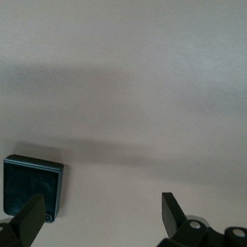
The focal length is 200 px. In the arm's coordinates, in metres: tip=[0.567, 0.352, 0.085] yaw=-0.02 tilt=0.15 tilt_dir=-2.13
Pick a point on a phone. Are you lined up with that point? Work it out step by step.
Phone: at (32, 186)
Spot straight below the gripper: (112, 154)
Offset right in the picture ~ -0.100 m
Offset up in the picture ~ -0.037 m
Picture right, in the arm's axes = (cos(yaw), sin(yaw)) = (cos(-0.02), sin(-0.02)) = (1.000, -0.020)
Picture up, in the arm's axes = (-sin(yaw), cos(yaw)) = (0.020, 1.000)
Move = offset right * picture right + offset up * picture up = -0.100 * (1.000, -0.020) + (-0.037) * (0.020, 1.000) = (-0.101, -0.035) m
Goal = tip + move = (0.567, 0.352) + (-0.101, -0.035) = (0.466, 0.317) m
Distance to move = sqrt((-0.101)**2 + (-0.035)**2) = 0.107 m
Lined up (within 0.02 m)? 0.107 >= 0.02, so no
